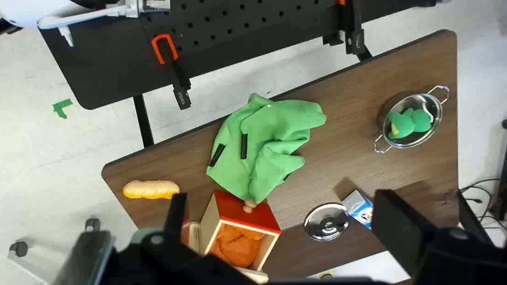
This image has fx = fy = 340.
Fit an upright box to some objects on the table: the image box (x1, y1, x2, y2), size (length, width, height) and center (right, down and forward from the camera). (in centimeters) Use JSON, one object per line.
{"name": "metal pot", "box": [374, 85, 450, 153], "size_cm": [12.6, 10.0, 2.2], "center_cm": [26.7, -3.7, 61.9]}
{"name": "green cloth", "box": [207, 93, 326, 203], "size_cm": [21.7, 14.0, 5.2], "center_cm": [1.4, 0.8, 57.9]}
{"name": "red wooden box", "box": [183, 192, 281, 283], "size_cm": [15.6, 13.1, 9.5], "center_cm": [-4.3, 17.0, 63.0]}
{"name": "yellow bread toy", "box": [123, 180, 180, 199], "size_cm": [9.6, 2.5, 2.5], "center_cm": [-18.4, 8.2, 59.8]}
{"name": "blue white box", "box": [342, 190, 373, 230], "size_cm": [5.8, 4.6, 4.8], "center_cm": [21.2, 12.6, 68.0]}

